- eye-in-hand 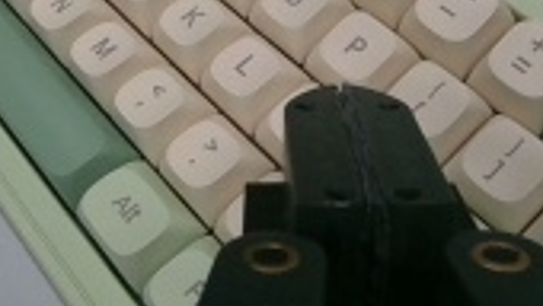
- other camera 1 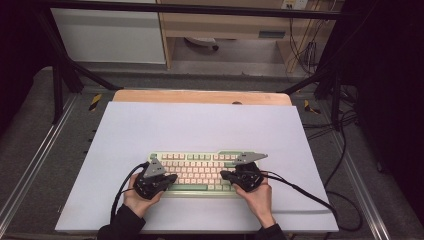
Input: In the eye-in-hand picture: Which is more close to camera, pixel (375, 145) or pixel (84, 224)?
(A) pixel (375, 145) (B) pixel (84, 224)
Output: A
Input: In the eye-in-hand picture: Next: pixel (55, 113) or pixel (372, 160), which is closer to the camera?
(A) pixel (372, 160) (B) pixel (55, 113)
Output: A
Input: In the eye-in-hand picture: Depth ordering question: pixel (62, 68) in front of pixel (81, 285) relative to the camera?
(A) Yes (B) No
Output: B
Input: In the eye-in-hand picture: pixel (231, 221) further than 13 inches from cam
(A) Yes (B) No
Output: B
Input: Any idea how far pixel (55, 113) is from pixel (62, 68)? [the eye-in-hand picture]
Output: 0.6 inches
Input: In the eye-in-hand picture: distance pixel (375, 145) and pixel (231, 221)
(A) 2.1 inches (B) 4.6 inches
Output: A
